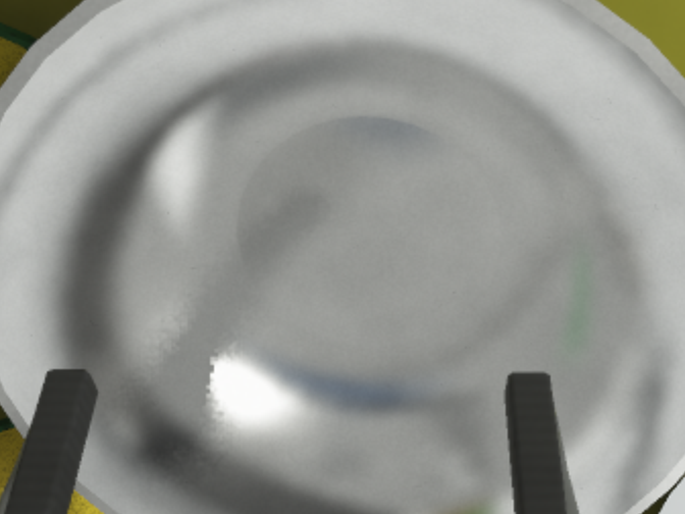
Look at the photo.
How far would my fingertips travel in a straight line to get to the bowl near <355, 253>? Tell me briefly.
My estimate: 0.087 metres.
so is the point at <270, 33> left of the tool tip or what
Yes.
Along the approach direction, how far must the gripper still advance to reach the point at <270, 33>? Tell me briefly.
Approximately 0.082 metres.
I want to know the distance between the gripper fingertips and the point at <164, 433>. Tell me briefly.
The gap is 0.105 metres.
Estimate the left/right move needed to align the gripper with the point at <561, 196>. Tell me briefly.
0.054 metres to the right, roughly.
